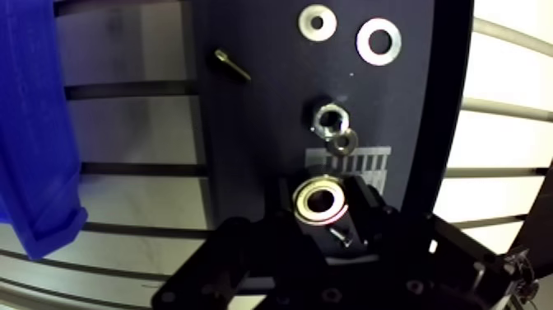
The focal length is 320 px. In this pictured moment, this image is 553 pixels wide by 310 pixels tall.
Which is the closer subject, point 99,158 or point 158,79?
point 158,79

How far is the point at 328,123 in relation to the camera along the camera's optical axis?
0.520 ft

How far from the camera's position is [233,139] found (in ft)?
0.546

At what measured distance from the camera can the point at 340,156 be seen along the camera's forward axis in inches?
6.78

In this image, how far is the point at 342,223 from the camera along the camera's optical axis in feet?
0.642

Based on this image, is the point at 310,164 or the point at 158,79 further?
the point at 310,164

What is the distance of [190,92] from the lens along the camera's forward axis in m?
0.163

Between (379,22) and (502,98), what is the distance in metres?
0.109

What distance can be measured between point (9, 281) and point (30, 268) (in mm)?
69

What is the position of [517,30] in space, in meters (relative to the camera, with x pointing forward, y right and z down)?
(0.143, 0.163, -0.082)

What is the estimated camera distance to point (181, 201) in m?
0.193

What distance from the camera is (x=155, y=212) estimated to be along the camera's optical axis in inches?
7.73

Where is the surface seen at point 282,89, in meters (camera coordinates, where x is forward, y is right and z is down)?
(0.155, 0.009, -0.034)

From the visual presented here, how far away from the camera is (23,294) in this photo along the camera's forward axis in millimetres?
253

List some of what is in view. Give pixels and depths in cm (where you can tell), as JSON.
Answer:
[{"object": "small washer", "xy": [343, 143], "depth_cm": 16.9}, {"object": "hex nut", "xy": [331, 119], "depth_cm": 15.8}, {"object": "black tray", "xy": [263, 115], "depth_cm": 16.1}, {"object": "brass-and-steel ring bearing", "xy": [321, 201]}, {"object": "screw", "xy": [233, 64], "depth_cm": 14.2}]

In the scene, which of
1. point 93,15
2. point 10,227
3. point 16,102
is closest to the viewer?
point 16,102

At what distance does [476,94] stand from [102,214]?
26.0 centimetres

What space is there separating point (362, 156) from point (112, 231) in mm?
177
